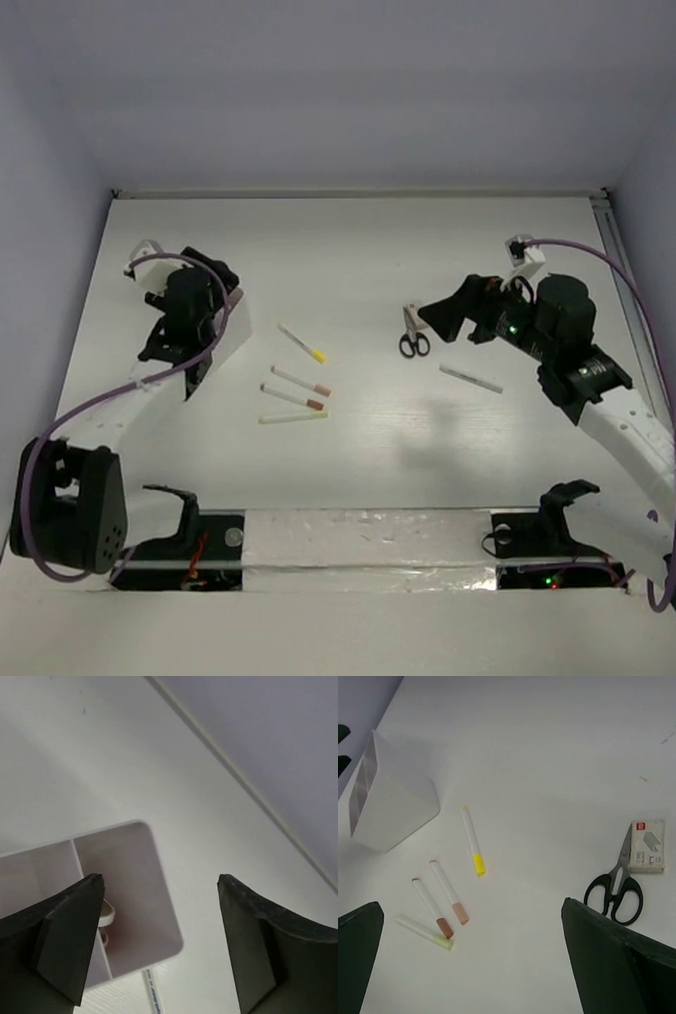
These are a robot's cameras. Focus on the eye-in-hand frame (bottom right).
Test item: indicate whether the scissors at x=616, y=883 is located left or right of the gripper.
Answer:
Hmm, right.
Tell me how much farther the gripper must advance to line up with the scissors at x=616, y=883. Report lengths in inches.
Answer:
About 4.7 inches.
